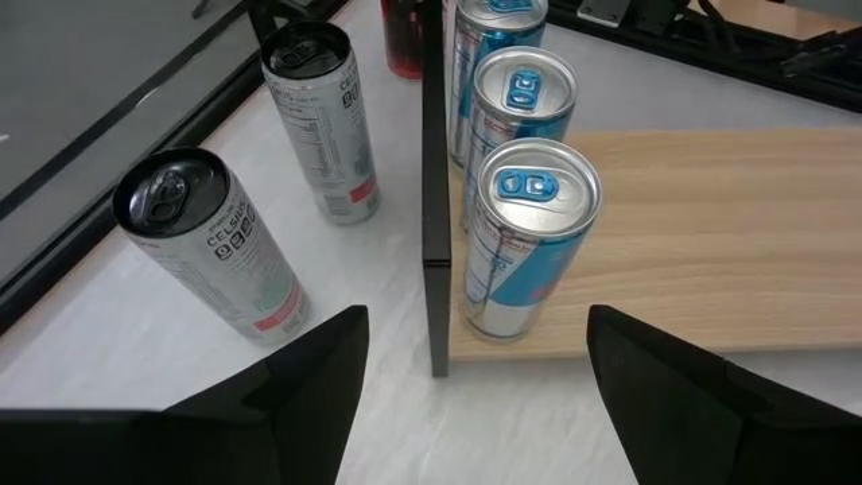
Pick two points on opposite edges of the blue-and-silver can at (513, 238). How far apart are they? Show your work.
Physical span: about 4.9 cm
Edges: (470, 232), (578, 247)
Apparent span = sqrt((578 - 470)^2 + (247 - 232)^2) = 109 px
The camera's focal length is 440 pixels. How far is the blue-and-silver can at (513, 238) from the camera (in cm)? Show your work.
Depth = focal length * physical span / apparent span = 440 * 4.9 / 109 = 19.8 cm
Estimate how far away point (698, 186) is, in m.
0.35
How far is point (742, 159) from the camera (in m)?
0.37
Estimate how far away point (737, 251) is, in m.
0.32
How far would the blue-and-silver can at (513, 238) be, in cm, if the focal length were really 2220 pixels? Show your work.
Depth = focal length * physical span / apparent span = 2220 * 4.9 / 109 = 99.8 cm
